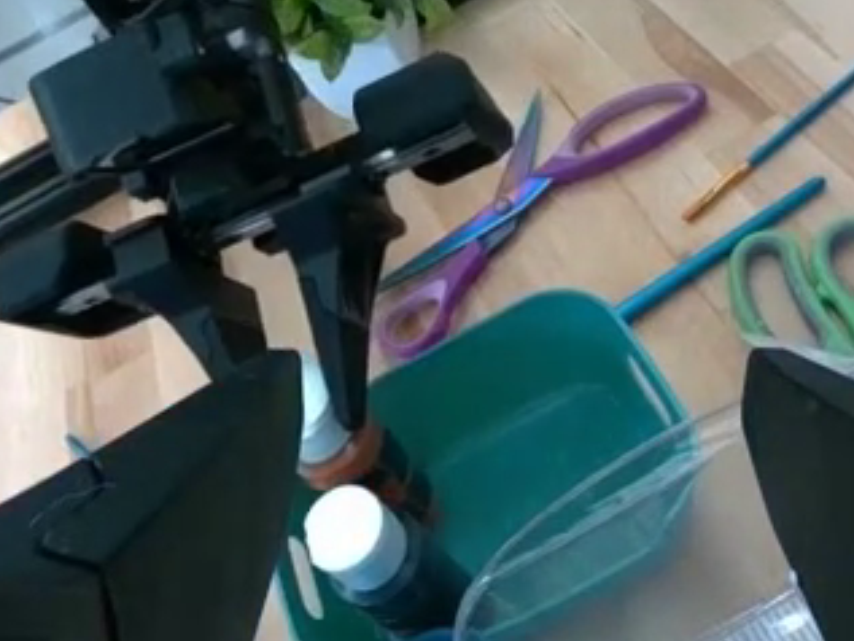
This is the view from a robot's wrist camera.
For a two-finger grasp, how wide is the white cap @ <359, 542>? 3 centimetres
